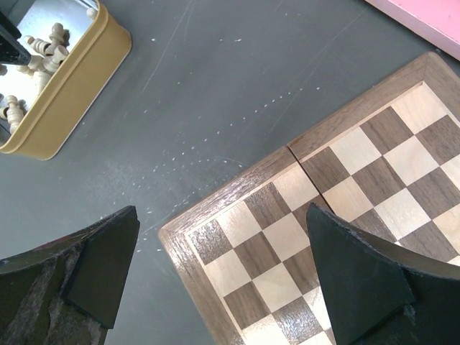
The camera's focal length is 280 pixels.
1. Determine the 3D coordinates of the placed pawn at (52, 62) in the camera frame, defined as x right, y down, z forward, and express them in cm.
(-20.4, -12.8, 31.9)
